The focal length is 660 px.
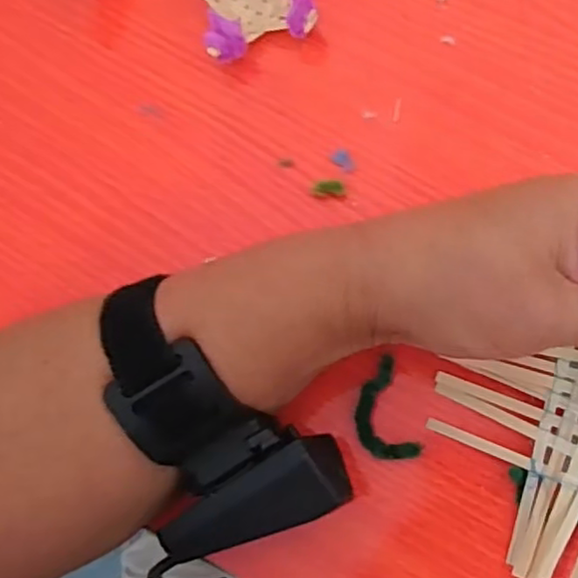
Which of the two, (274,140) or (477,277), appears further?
(274,140)

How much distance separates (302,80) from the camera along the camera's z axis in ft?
1.093

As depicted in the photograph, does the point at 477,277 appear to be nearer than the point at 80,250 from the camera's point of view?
Yes

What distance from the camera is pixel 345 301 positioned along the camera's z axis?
226 millimetres

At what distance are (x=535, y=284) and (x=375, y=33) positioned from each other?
0.177 metres

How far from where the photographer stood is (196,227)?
0.323 m

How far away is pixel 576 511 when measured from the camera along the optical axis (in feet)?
0.786

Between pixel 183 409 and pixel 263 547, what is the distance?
8.3 centimetres

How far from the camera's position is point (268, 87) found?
337 millimetres

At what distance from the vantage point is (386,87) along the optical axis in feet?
1.048

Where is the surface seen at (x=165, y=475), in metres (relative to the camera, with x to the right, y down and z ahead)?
(-0.043, 0.069, 0.253)

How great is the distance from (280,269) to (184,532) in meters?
0.109

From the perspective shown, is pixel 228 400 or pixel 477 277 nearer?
pixel 477 277

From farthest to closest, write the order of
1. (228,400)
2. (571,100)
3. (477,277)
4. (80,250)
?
1. (80,250)
2. (571,100)
3. (228,400)
4. (477,277)

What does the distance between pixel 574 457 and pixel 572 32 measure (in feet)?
0.659

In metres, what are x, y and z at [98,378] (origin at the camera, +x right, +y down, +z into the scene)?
(-0.062, 0.031, 0.243)

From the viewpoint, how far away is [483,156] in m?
0.304

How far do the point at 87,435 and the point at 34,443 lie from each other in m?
0.016

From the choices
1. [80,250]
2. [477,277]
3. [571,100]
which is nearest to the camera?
[477,277]

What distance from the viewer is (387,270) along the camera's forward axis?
0.715 feet

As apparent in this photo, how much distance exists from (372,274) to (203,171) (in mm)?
136

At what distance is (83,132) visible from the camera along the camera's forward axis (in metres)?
0.350

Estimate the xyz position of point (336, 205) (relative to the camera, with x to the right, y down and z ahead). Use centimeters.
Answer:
(2.4, -3.8, 31.3)
